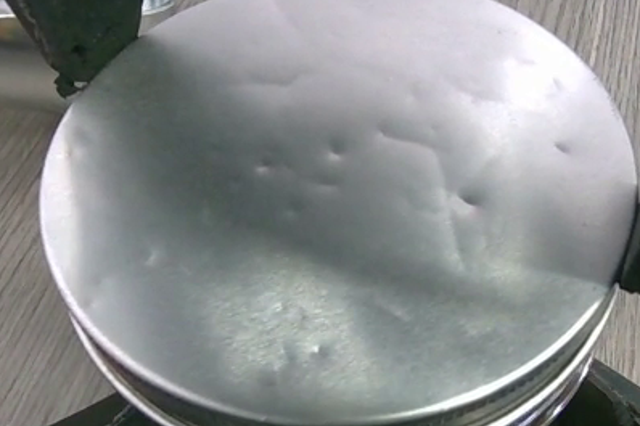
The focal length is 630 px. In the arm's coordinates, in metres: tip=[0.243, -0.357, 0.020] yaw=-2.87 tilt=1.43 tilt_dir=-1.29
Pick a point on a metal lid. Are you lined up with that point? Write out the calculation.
Metal lid: at (340, 201)
Spot straight below the gripper: (392, 363)
Error right in the picture ≈ -0.003 m
Error up in the picture ≈ -0.011 m (measured parallel to the ground, though from here the point appears above the landing spot)
Picture right, in the arm's axes = (cos(yaw), sin(yaw)) = (cos(-2.87), sin(-2.87)) = (-0.963, -0.268)
Picture up, in the arm's axes = (-sin(yaw), cos(yaw)) = (0.268, -0.963)
Move = error right × picture right + error up × picture up = -0.003 × (-0.963, -0.268) + (-0.011) × (0.268, -0.963) = (0.000, 0.011) m
Goal = tip + move = (0.243, -0.357) + (0.000, 0.011) = (0.243, -0.346) m
Length of the move = √(0.000² + 0.011²) = 0.011 m
Lined up (within 0.02 m)? 0.011 < 0.02, so yes
